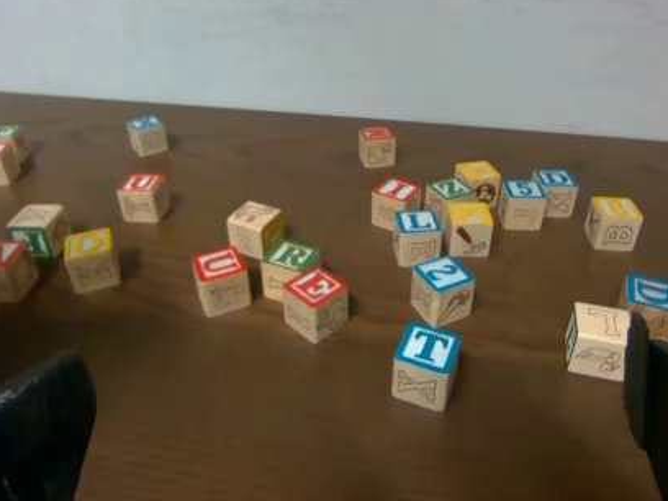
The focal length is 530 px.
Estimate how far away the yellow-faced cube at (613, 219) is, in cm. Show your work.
Physical size ~ 3.9 cm
Endpoints: (611, 249), (615, 198)
Size in pixels = sqrt((615 - 611)**2 + (249 - 198)**2) = 51 px
Depth = focal length * physical size / size in pixels = 530 * 3.9 / 51 = 40.5 cm
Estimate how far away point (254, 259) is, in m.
0.395
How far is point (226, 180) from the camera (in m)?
0.502
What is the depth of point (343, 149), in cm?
55.8
